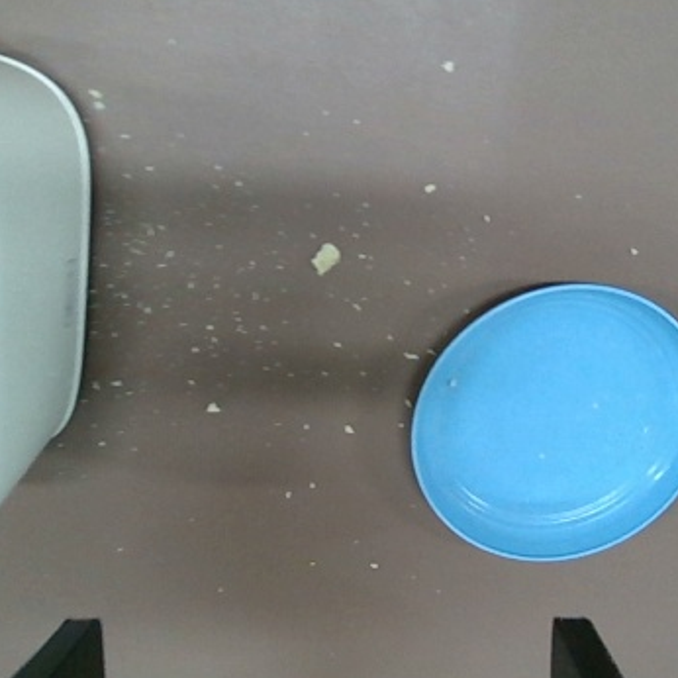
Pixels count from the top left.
### I need the approach-axis distance from the fingertips to the plate seen at x=561, y=422.
About 345 mm along the axis.

### Is the plate seen at x=561, y=422 located at the right of the gripper, in this picture?
Yes.

